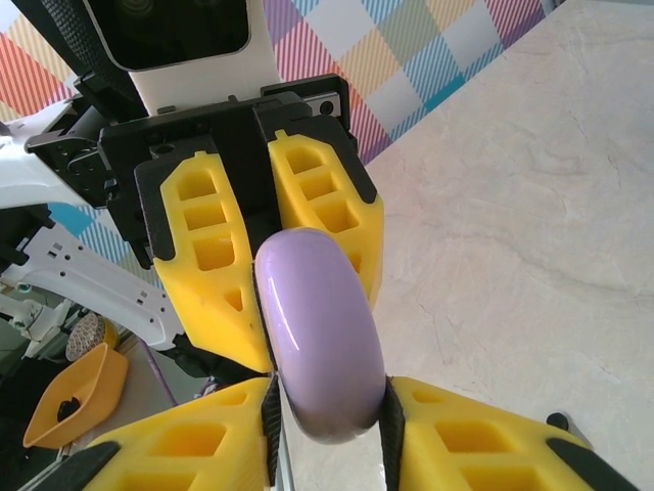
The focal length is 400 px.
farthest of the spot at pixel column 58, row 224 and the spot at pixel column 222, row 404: The spot at pixel column 58, row 224
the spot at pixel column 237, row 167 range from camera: 15.7 centimeters
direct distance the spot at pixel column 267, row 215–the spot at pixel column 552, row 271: 35.6 centimeters
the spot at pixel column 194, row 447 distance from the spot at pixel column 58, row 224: 44.0 centimeters
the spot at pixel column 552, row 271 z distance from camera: 40.7 centimeters
